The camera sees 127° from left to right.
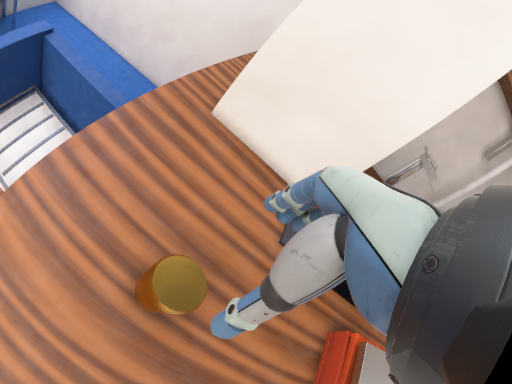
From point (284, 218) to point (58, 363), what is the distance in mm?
347

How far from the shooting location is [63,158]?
29.1 centimetres

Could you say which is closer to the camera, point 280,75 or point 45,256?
point 45,256

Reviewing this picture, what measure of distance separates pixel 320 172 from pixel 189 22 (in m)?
1.675

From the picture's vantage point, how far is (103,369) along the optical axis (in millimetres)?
198

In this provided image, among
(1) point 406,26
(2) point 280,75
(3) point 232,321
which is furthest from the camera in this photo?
(2) point 280,75

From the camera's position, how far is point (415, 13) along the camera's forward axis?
256 millimetres

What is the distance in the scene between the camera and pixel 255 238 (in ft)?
1.529

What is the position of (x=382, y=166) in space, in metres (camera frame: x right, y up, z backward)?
(0.876, 0.177, -1.436)

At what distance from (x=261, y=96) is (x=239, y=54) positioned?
1067 mm

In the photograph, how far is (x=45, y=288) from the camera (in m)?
0.201

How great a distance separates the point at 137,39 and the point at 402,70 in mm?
1935

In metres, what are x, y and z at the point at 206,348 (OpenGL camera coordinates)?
(-0.078, -0.246, -0.302)

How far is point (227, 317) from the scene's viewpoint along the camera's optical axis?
103 mm

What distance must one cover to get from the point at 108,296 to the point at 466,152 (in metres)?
1.868

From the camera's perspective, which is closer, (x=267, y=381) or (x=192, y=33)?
(x=267, y=381)

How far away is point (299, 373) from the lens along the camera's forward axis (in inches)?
14.33

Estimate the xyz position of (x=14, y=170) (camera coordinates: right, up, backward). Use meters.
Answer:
(-1.141, 0.102, -0.663)

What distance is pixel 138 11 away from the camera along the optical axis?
1255 millimetres

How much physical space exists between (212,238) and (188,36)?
1530 mm

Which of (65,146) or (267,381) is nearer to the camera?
(65,146)

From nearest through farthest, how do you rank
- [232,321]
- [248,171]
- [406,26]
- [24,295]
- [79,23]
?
[232,321] < [24,295] < [406,26] < [248,171] < [79,23]

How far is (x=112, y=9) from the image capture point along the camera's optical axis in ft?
4.182
